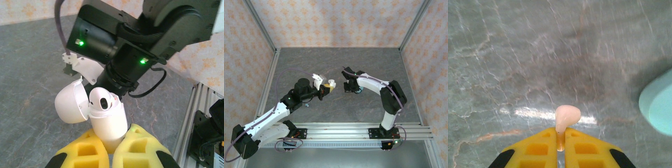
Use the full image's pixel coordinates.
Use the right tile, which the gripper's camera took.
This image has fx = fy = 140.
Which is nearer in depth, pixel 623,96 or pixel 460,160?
Pixel 623,96.
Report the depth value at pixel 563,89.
12.5 centimetres.
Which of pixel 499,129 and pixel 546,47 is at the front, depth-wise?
Pixel 546,47.
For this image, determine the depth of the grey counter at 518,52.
12.0 centimetres.
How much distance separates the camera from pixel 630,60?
11.2 centimetres.
